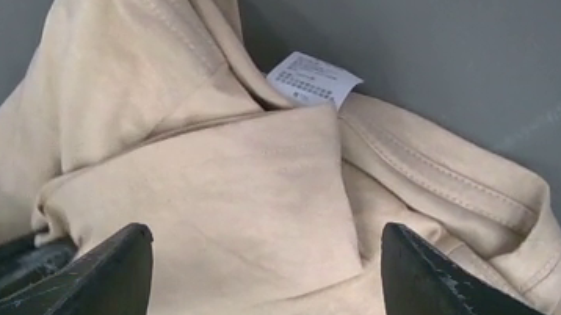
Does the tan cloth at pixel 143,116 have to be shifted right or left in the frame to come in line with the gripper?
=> right
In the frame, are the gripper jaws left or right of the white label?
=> left
